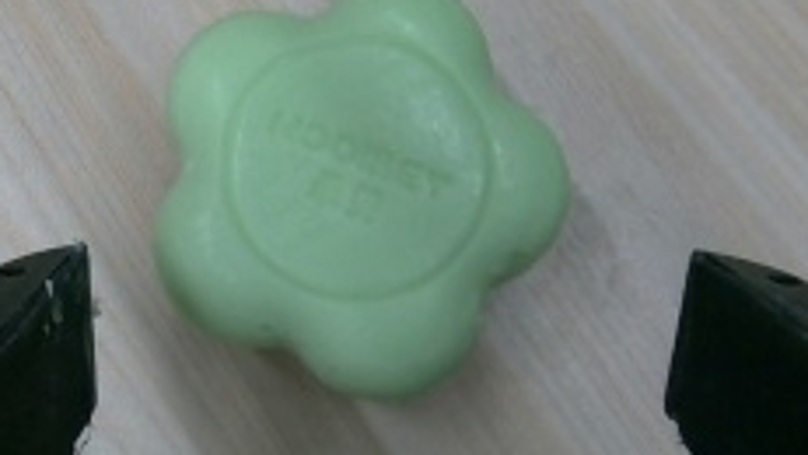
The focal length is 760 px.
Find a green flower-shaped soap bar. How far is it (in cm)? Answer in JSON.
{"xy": [372, 194], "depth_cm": 10.9}
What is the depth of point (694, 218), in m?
0.146
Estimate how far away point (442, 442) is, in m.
0.140
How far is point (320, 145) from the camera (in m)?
0.110
